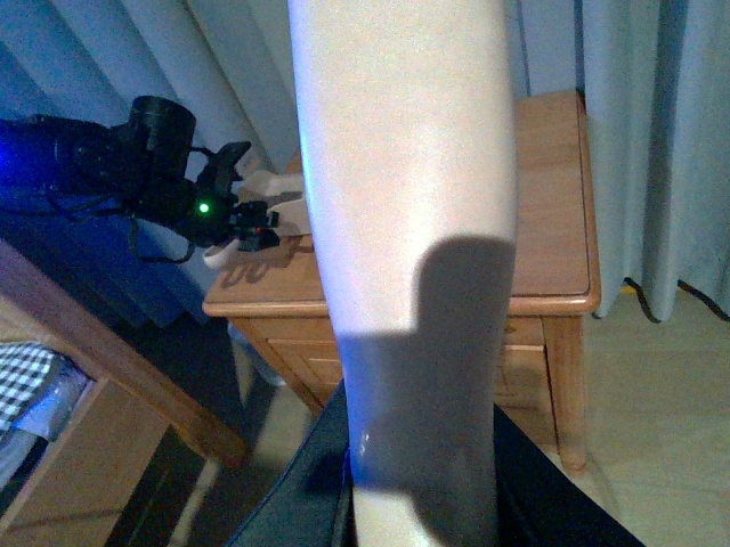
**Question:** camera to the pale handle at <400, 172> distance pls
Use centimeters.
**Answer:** Roughly 6.8 centimeters.

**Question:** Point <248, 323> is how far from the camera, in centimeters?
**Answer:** It's roughly 61.4 centimeters from the lens.

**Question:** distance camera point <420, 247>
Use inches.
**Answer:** Roughly 2.6 inches.

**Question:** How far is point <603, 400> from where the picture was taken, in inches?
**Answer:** I'd say 31.1 inches.

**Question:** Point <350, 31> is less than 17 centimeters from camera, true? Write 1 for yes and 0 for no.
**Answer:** 1

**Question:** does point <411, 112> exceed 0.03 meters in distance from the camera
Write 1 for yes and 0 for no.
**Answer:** 1

